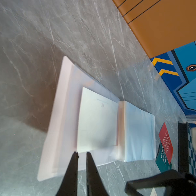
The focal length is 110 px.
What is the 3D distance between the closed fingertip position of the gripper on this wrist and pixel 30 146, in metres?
0.12

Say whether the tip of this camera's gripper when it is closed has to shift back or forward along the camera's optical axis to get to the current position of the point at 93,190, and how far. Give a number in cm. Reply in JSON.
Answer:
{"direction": "back", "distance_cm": 3.4}

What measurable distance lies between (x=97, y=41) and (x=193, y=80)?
584 millimetres

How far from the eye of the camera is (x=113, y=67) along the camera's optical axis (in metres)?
0.34

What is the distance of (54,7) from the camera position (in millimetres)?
219

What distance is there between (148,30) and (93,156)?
49.4 centimetres

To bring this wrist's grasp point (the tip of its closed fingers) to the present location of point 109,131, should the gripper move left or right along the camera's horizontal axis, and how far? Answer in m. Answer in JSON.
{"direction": "right", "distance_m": 0.040}

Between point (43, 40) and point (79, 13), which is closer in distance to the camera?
point (43, 40)

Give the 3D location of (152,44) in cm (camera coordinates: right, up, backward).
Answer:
(23.6, 22.3, -51.9)

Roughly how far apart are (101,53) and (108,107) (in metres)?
0.14

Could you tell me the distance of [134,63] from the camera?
0.43 m

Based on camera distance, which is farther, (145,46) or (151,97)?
(145,46)

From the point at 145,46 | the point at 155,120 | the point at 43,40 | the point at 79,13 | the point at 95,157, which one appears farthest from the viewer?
the point at 145,46

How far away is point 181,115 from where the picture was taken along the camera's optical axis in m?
0.77

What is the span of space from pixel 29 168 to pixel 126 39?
0.44m

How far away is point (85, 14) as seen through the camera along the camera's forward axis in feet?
0.93

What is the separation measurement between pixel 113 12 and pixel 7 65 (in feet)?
1.21

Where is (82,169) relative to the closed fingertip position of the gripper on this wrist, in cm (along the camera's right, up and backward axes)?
(-1.9, -8.7, -12.9)

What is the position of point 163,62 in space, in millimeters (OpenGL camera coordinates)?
(310, 162, -582)

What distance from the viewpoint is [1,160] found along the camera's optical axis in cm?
13.4

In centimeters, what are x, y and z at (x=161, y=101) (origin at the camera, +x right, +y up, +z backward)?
(29.2, -1.5, -56.6)

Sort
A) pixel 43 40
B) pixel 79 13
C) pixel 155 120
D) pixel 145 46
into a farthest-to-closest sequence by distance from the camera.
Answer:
pixel 145 46
pixel 155 120
pixel 79 13
pixel 43 40

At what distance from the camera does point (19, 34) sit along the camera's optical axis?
0.17m

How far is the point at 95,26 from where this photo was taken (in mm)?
304

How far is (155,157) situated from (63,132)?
40.2 centimetres

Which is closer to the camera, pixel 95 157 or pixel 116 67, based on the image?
pixel 95 157

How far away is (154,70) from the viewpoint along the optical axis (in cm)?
55.9
